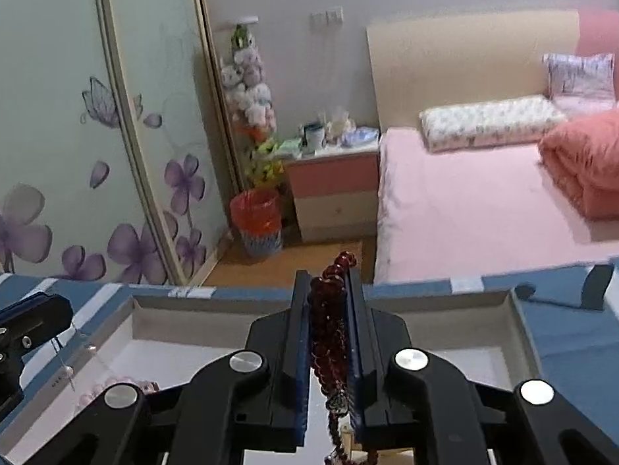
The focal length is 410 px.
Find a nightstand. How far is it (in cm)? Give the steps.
Location: (336, 181)
Opposite edges: (331, 146), (341, 238)
Apparent span = sqrt((341 - 331)^2 + (238 - 146)^2) = 93 px
Physical span: about 45.5 cm
Depth = focal length * physical span / apparent span = 410 * 45.5 / 93 = 200.6 cm
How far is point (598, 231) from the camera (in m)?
0.88
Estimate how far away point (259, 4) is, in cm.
204.7
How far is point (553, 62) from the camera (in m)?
1.76
